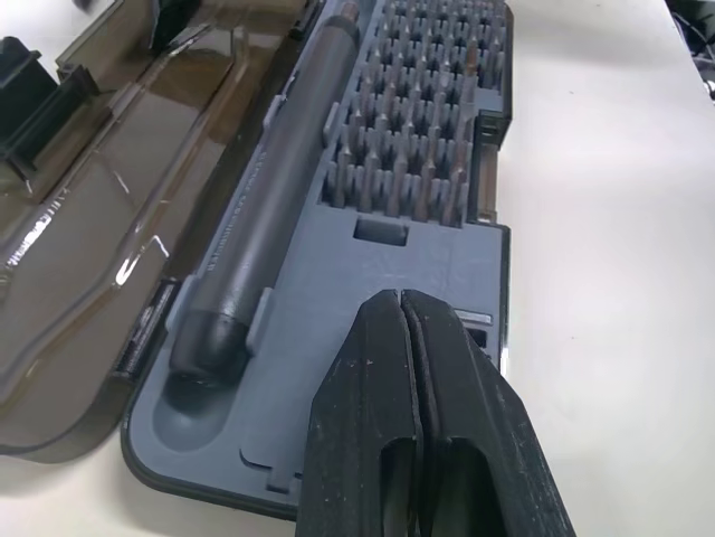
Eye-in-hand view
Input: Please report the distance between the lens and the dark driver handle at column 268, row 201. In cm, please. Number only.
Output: 11.0
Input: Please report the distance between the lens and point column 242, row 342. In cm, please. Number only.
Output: 9.2
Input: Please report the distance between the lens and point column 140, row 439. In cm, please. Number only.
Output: 8.8
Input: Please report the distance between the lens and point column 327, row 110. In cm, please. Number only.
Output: 13.5
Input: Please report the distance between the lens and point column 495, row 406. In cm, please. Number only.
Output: 6.1
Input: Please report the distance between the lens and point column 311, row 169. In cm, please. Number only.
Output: 12.5
